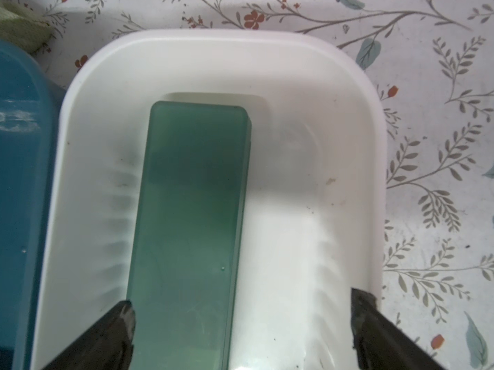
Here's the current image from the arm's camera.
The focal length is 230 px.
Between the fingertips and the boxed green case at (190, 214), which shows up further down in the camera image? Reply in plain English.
The fingertips are further down in the camera image.

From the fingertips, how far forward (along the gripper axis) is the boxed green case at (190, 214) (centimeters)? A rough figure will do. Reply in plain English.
6cm ahead.

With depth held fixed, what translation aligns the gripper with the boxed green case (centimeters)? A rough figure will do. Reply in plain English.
4cm to the left and 0cm up, roughly.

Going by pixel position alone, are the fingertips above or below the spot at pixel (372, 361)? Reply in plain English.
In the camera image, the fingertips are above the spot at pixel (372, 361).

